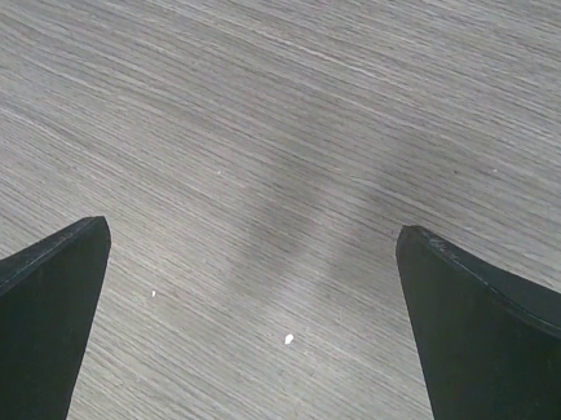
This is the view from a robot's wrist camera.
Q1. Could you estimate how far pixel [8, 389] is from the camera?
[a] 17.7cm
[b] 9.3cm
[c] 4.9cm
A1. [b] 9.3cm

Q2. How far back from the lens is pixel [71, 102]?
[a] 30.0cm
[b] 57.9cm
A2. [a] 30.0cm

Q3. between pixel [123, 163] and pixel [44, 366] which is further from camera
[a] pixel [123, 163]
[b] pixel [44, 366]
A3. [a] pixel [123, 163]

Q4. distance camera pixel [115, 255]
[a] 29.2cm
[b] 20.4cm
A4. [a] 29.2cm

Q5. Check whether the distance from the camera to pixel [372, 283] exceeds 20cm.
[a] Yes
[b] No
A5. [a] Yes

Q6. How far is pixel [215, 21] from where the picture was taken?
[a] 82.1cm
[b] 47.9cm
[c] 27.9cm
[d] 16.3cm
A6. [c] 27.9cm

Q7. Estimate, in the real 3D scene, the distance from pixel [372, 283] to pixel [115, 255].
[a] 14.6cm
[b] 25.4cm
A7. [a] 14.6cm

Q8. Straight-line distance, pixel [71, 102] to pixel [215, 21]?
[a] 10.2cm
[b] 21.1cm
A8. [a] 10.2cm

